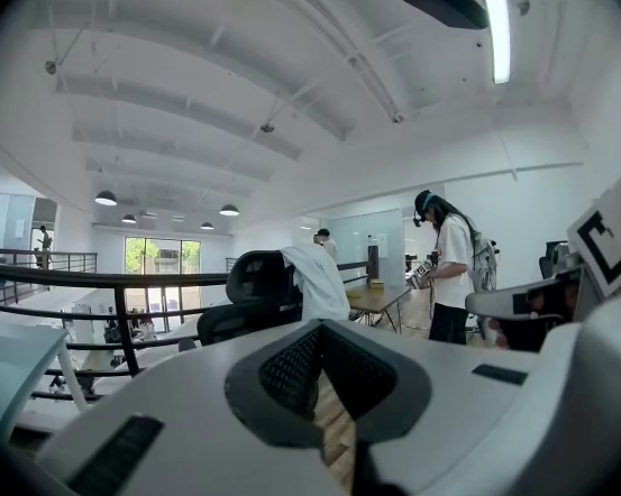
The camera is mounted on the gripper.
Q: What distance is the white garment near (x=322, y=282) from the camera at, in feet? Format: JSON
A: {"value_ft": 1.5}
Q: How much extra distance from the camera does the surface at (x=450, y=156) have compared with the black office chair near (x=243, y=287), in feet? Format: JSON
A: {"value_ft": 4.2}
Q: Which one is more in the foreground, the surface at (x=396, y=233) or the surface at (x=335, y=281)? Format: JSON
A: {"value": "surface at (x=335, y=281)"}
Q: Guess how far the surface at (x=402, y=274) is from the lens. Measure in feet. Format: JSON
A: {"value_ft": 13.0}
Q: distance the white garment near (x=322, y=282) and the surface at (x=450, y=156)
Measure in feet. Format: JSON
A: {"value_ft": 9.1}
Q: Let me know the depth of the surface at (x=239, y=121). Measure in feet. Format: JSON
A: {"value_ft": 9.2}
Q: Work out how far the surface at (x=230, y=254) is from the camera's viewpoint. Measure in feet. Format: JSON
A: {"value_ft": 21.8}
